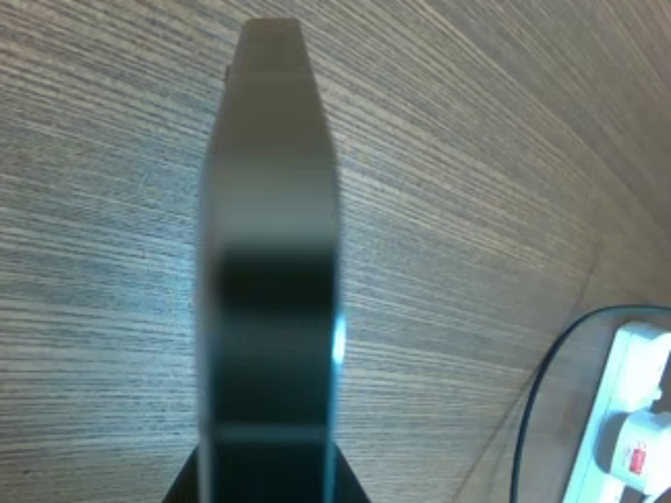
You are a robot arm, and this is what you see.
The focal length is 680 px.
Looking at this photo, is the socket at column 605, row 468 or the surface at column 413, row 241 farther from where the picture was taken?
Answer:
The socket at column 605, row 468.
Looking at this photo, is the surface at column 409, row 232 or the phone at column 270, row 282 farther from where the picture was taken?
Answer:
The surface at column 409, row 232.
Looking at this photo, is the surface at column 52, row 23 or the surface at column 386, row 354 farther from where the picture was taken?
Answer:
The surface at column 386, row 354.
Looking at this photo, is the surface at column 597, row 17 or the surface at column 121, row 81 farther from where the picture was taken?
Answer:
The surface at column 597, row 17.
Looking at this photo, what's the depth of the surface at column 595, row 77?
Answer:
37.3cm.
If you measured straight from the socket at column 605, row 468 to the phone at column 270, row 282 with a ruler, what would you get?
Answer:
51.4cm.
